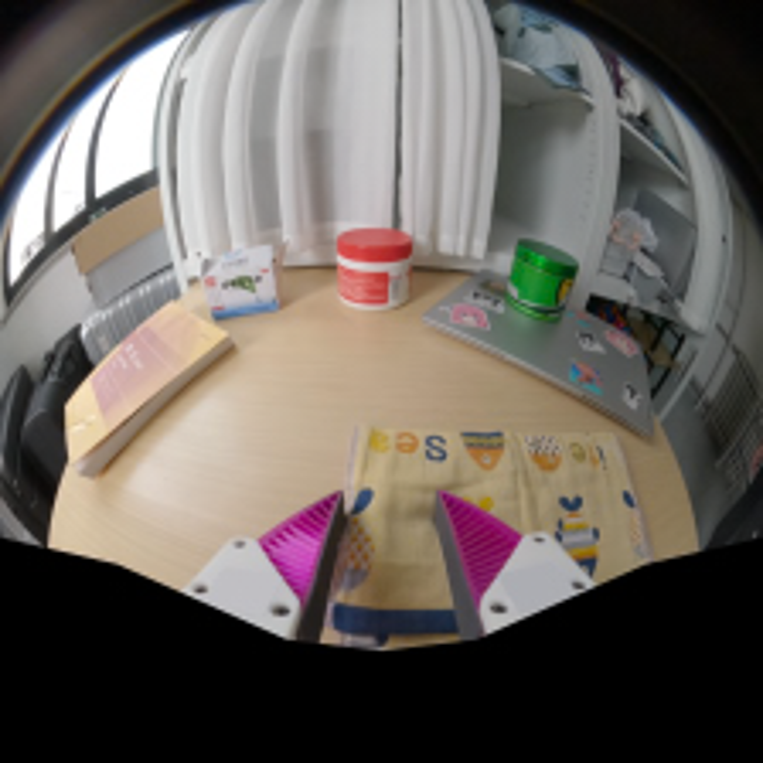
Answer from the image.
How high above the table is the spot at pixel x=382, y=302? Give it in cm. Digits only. 1.5
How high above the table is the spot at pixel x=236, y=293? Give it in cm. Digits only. 3.4
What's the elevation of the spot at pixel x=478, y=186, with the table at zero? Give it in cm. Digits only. 16.3
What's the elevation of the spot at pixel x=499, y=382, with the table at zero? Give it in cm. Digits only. 0.0
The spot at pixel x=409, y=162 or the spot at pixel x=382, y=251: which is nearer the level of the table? spot at pixel x=382, y=251
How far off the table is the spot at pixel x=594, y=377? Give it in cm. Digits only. 1.5
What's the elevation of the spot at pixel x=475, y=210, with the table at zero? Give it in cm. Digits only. 12.5
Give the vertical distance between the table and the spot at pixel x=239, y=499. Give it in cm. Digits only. 0.0
